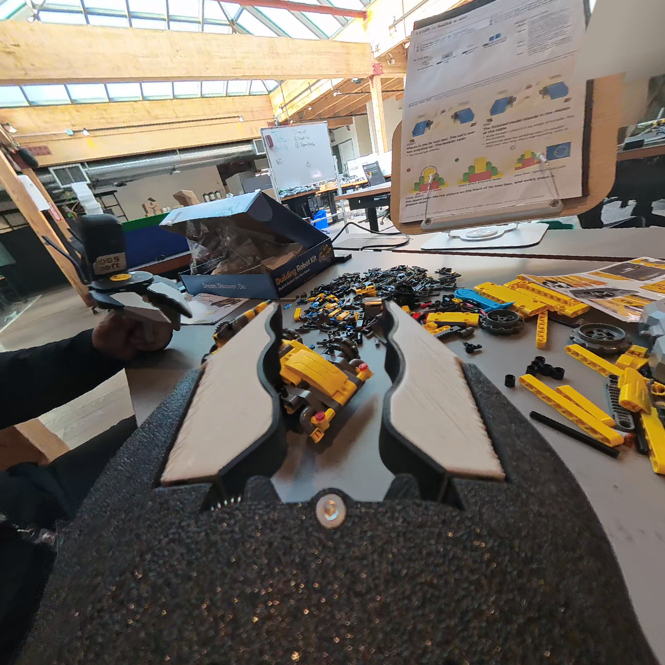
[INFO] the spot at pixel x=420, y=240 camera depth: 72 cm
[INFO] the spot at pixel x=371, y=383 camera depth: 27 cm
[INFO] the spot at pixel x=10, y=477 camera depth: 34 cm
